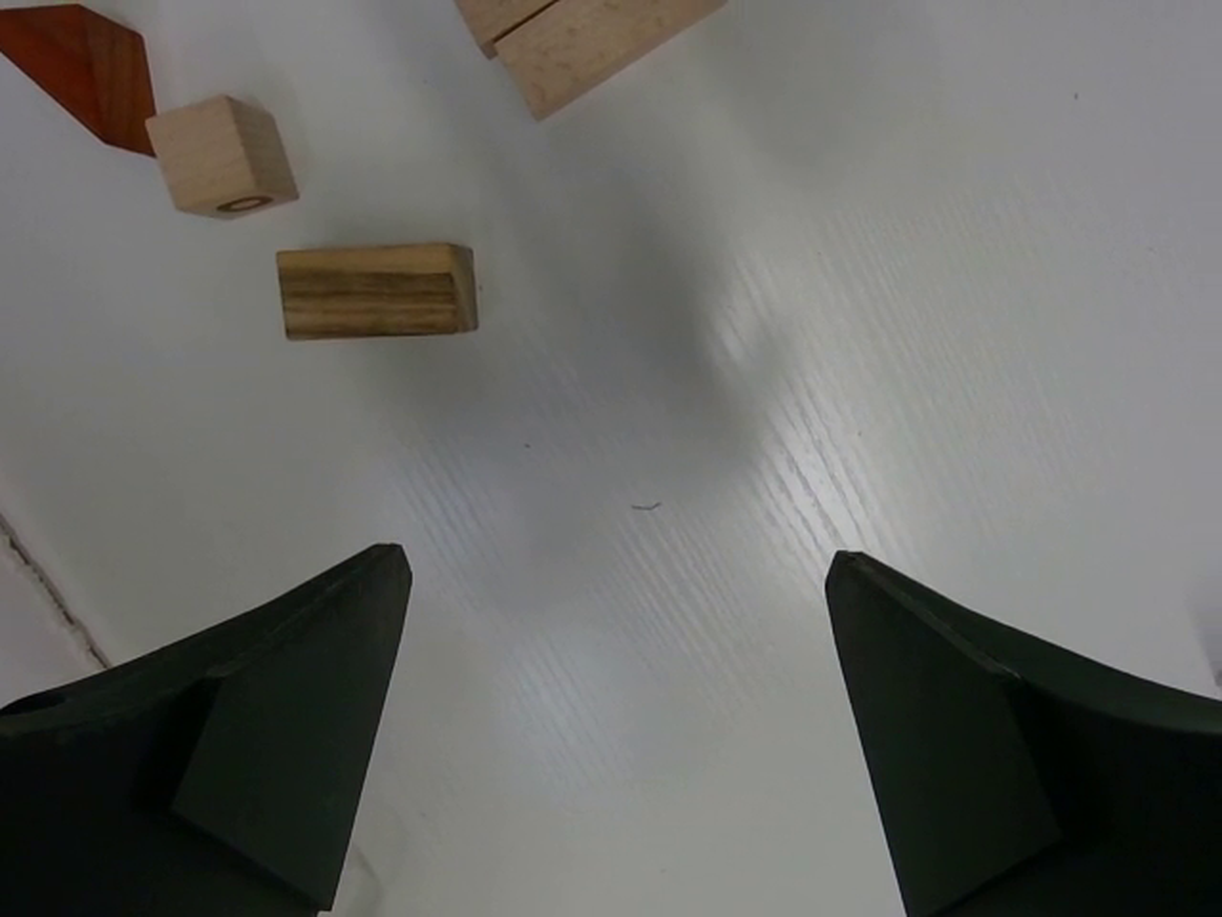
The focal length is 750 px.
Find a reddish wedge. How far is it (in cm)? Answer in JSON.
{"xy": [86, 67], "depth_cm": 23.9}
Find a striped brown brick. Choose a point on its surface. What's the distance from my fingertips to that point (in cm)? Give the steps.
Where the fingertips would meet: at (610, 576), depth ≈ 14.9 cm
Striped brown brick: at (375, 293), depth ≈ 24.8 cm
Ahead = object depth − fingertip depth = 24.8 − 14.9 = 9.9 cm
Right of the fingertips ≈ -8.0 cm
Down from the fingertips ≈ -7.9 cm
Distance = √(ahead² + right² + down²) = √(9.9² + (-8.0)² + (-7.9)²) = 15.0 cm
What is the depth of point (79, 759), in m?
0.062
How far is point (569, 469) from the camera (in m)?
0.285
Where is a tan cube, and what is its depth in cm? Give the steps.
Location: (224, 155)
Edges: (163, 176), (281, 139)
Size in the image = √((281 − 163)² + (176 − 139)²) = 124 px
Real size ≈ 4.1 cm
Depth = focal length × real size ÷ size in the image = 750 × 4.1 ÷ 124 = 24.8 cm
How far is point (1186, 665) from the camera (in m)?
0.286
